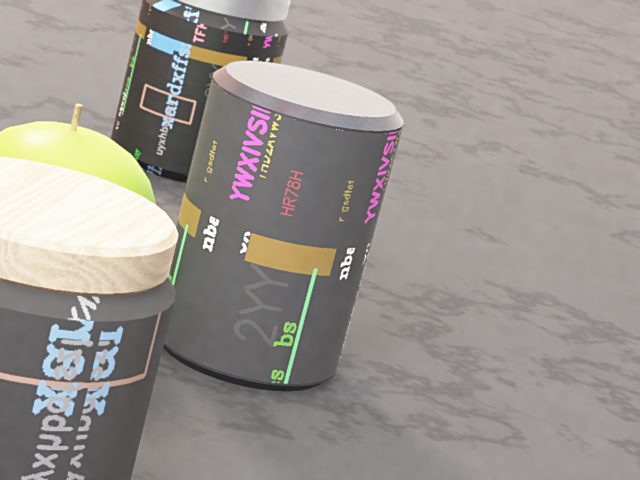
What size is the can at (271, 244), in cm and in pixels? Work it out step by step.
Actual size ≈ 12.5 cm
Edge pixels: (237, 384), (315, 72)
Size in the image = √((315 − 237)² + (384 − 72)²) = 322 px
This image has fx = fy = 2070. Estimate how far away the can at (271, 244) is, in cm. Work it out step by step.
Distance from the camera = focal length × actual size / size in the image = 2070 × 12.5 / 322 = 80.4 cm
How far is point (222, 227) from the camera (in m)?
0.763
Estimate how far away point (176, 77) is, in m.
1.009
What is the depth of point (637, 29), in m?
1.931
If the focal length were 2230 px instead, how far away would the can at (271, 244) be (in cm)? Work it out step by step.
Distance from the camera = focal length × actual size / size in the image = 2230 × 12.5 / 322 = 86.6 cm
